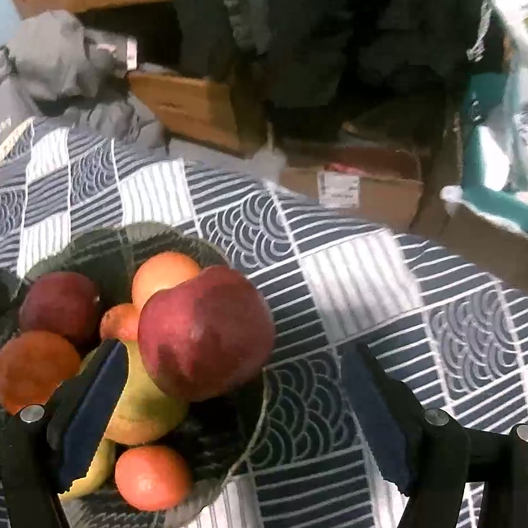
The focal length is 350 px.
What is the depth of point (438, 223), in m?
0.431
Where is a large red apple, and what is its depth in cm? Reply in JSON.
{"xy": [206, 335], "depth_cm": 15.1}
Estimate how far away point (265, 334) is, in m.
0.165
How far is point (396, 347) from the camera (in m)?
0.213
